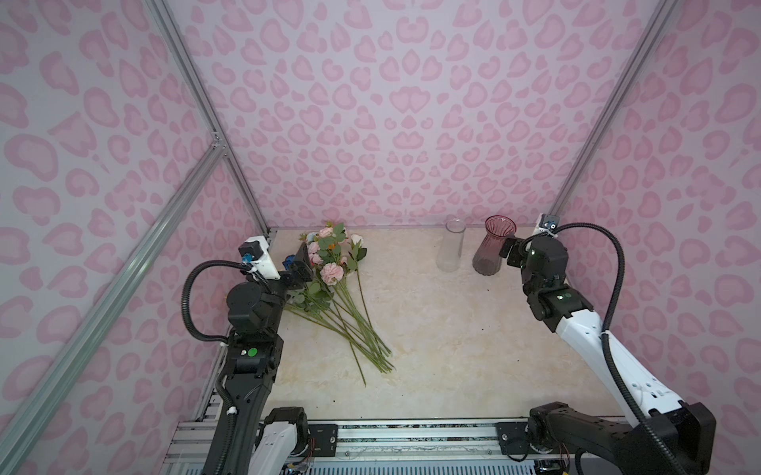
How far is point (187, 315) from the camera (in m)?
0.423
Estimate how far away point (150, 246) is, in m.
0.653
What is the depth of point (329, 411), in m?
0.802
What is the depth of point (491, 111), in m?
0.921
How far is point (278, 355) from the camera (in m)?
0.534
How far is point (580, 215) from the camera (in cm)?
108.0
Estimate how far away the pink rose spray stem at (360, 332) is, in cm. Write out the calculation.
Physical span ≈ 32.6 cm
Endpoints: (328, 294), (393, 369)
Apparent span = √((393 - 328)² + (369 - 294)²) = 99 px
Focal length ≈ 300 px
Distance from the camera = focal length × physical span / apparent span = 300 × 32.6 / 99 = 98.8 cm
